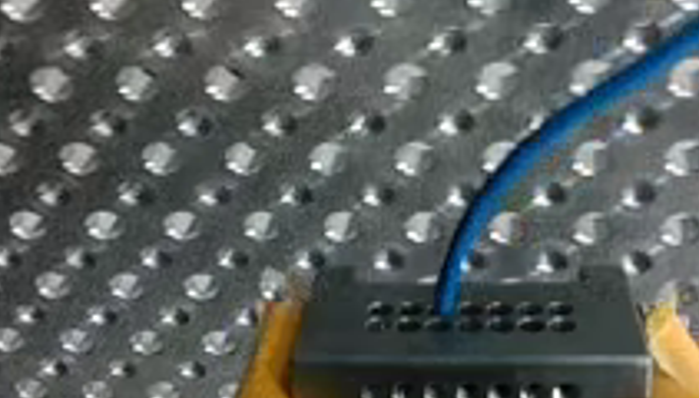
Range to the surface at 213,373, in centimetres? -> 28.2 centimetres
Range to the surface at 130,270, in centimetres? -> 26.4 centimetres
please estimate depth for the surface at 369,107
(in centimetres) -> 22.1 centimetres
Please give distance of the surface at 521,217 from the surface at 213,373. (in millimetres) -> 103 millimetres
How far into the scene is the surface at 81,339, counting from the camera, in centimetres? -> 28.8 centimetres
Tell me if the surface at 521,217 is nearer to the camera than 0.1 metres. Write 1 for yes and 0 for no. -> 0
